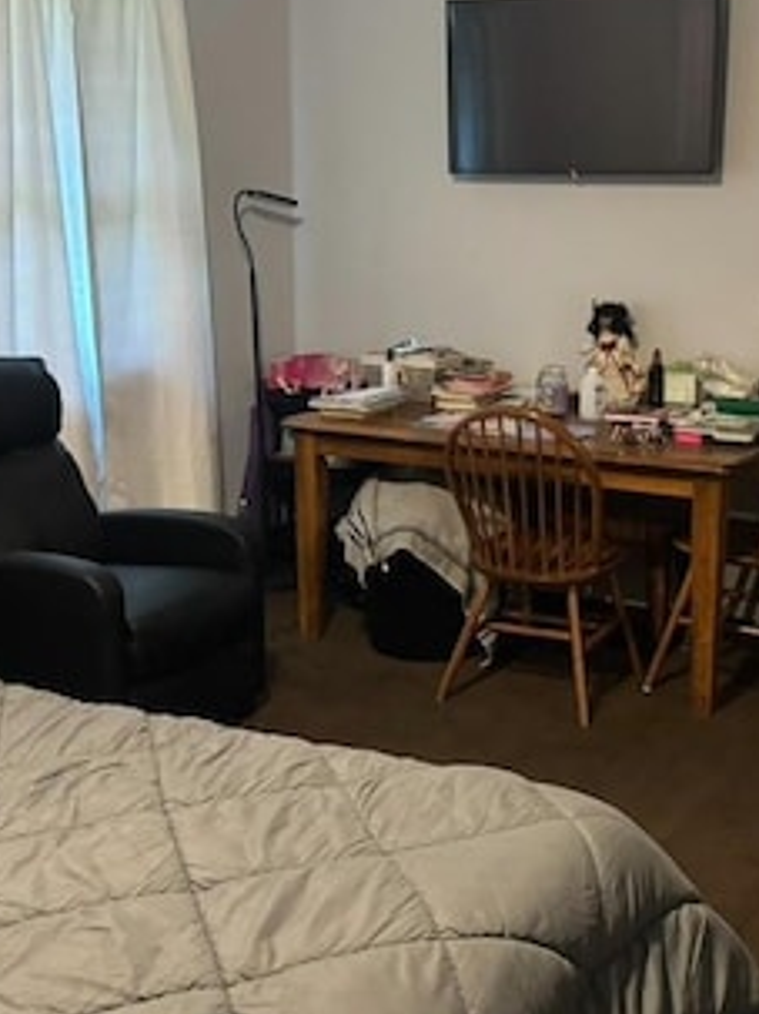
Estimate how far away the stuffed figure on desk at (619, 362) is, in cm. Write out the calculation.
Edges: (601, 301), (627, 412)
Actual span: about 36.7 cm
Apparent span = sqrt((627 - 601)^2 + (412 - 301)^2) = 114 px
Focal length: about 1500 px
Depth = focal length * actual span / apparent span = 1500 * 36.7 / 114 = 482.9 cm
